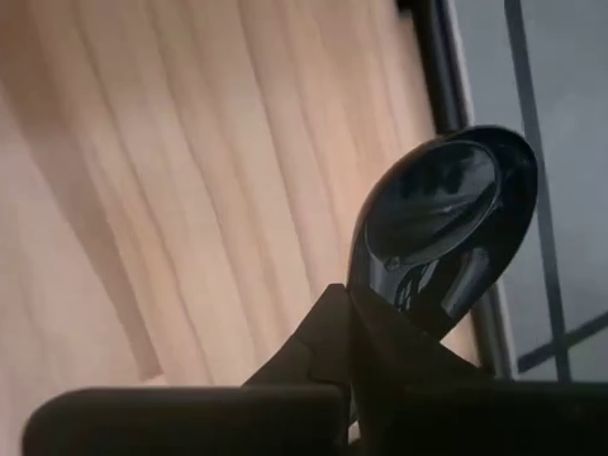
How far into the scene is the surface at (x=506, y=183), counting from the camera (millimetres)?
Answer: 131
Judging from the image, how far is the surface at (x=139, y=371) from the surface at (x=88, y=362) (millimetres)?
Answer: 31
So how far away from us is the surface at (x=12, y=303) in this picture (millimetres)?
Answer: 237
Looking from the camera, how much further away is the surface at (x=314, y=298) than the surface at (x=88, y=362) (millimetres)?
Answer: 48
